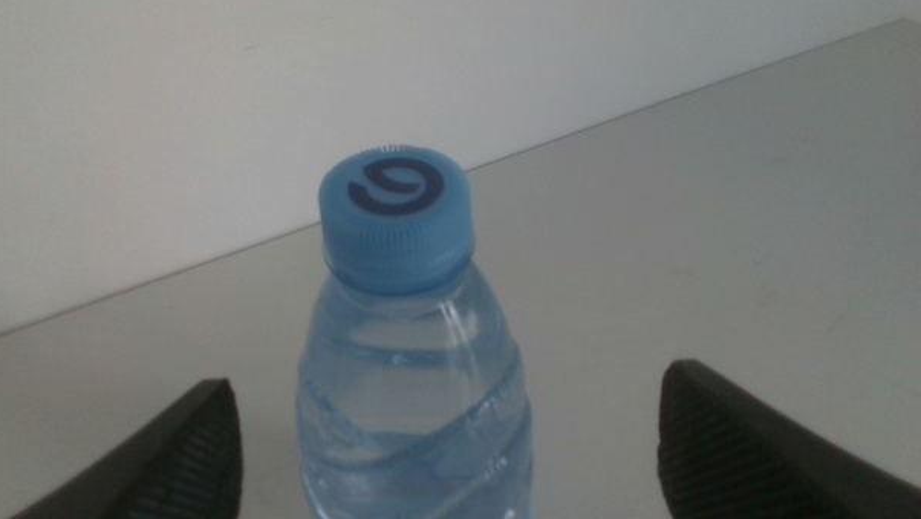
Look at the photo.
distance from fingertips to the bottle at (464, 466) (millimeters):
169
